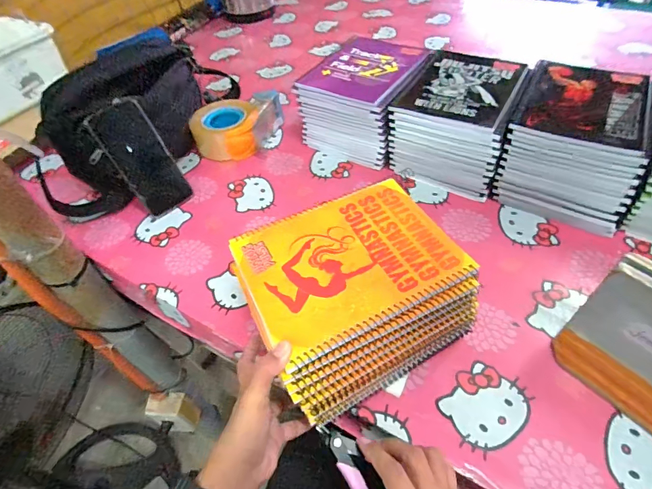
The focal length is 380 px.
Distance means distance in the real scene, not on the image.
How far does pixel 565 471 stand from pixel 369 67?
58.9cm

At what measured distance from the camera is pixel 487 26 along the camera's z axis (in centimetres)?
96.7

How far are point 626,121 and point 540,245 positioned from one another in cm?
18.3

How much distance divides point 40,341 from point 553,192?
0.875 meters

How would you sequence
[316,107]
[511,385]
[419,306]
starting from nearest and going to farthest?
[419,306], [511,385], [316,107]

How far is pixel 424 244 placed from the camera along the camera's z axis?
0.376 m

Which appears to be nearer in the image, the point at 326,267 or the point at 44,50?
the point at 326,267

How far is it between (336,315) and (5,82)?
0.726 meters

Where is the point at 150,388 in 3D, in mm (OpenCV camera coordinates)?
(-353, 290, 762)

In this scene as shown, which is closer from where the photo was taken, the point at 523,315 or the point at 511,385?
the point at 511,385

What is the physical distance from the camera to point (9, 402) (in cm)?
66.2

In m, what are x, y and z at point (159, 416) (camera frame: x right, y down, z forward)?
(-0.357, 0.370, 0.815)

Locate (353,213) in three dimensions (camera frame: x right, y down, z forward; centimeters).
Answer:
(3.0, -3.4, 40.9)

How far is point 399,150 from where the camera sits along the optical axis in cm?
58.7

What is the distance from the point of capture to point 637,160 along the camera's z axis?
0.440 metres

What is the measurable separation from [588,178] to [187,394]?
2.825 feet

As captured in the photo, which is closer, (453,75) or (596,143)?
(596,143)

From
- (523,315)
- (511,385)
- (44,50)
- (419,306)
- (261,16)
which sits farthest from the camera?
(261,16)

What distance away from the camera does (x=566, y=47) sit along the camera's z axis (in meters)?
0.883

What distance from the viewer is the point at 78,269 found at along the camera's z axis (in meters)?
0.523

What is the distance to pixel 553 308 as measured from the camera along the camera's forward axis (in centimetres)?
44.7

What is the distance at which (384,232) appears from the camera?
391mm

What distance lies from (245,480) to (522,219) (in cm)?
47.5
